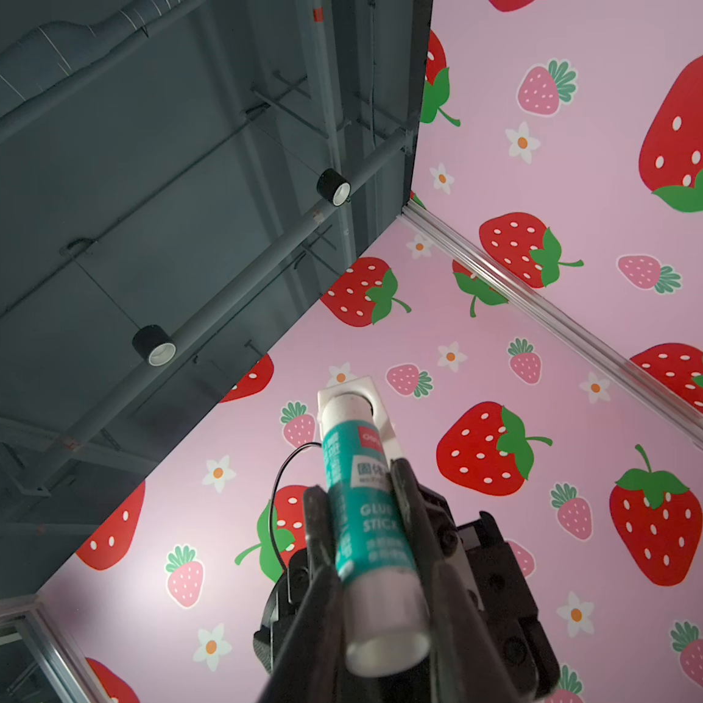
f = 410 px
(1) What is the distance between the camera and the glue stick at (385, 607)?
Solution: 87mm
